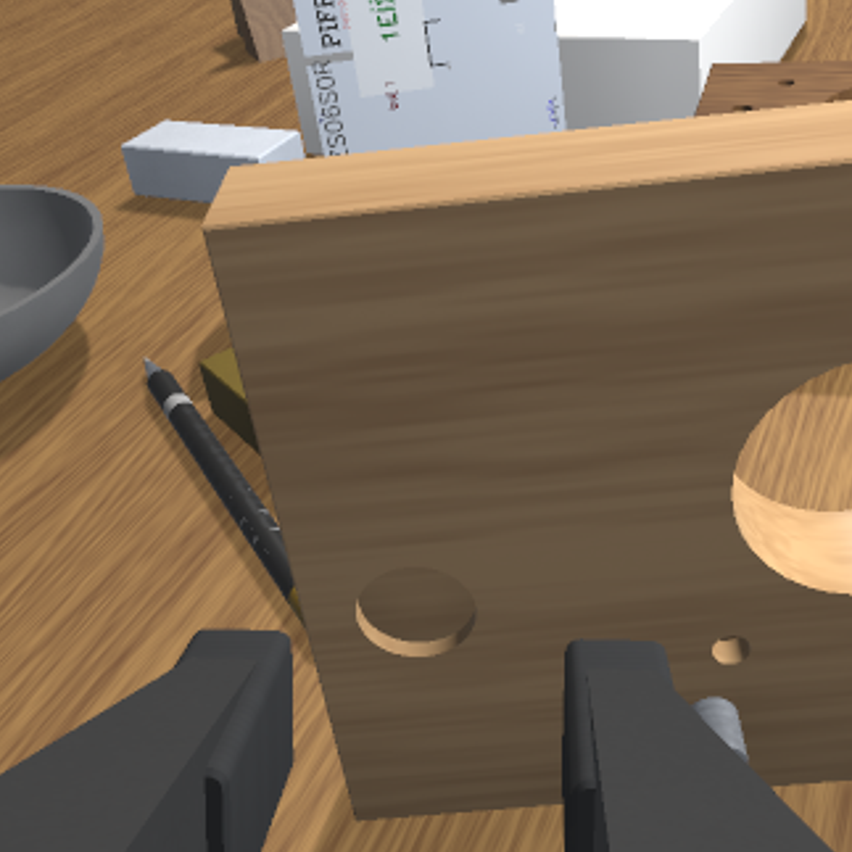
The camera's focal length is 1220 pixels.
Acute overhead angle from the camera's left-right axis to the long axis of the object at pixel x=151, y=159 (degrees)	29
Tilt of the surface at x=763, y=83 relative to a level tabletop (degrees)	0
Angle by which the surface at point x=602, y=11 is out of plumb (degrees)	90
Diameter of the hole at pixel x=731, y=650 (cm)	0.7
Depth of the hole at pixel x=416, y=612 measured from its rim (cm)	0.3
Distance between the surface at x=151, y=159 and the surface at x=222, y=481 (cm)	22.3
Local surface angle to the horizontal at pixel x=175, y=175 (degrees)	90
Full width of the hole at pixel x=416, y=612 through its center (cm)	2.0
